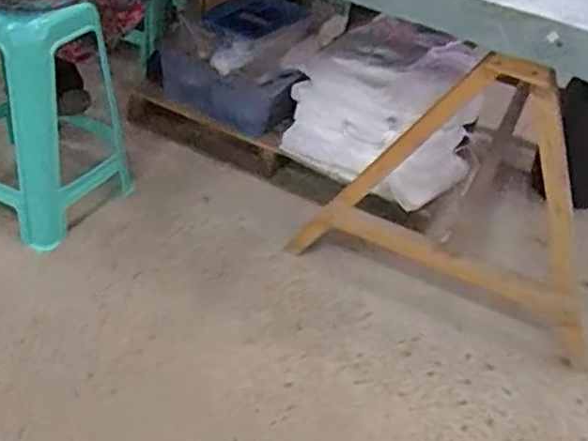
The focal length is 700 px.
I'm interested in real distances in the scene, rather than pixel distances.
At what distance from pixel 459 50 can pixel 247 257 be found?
768 mm

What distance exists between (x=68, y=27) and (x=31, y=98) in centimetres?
20.2

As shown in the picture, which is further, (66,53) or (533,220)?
(533,220)

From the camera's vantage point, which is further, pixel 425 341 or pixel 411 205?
pixel 411 205

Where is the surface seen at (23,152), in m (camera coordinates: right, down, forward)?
(-0.664, -0.167, 1.679)

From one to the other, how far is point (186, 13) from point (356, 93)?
544 mm

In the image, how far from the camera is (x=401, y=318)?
1715 millimetres

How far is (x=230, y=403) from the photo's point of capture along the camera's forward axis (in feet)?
4.853

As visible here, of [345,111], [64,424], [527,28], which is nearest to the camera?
[527,28]

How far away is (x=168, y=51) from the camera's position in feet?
6.304

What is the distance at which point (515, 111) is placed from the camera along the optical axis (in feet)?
6.738

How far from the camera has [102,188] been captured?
6.135ft

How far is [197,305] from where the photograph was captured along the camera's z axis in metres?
1.669

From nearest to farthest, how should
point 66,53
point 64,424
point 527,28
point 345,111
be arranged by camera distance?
point 527,28
point 64,424
point 66,53
point 345,111

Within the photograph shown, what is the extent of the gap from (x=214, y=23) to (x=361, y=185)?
0.642 metres

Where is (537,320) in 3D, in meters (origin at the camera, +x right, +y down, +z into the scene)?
(0.575, 0.235, 1.693)

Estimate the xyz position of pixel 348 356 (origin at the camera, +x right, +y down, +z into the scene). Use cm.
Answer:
(12.4, 30.8, 162.1)

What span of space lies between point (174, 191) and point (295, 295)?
488 millimetres

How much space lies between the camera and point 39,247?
5.531ft

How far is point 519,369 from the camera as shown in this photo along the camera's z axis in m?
1.658

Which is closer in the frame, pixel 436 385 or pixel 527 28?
pixel 527 28

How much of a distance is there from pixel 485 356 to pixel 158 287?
31.03 inches

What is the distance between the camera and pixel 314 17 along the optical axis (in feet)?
6.102
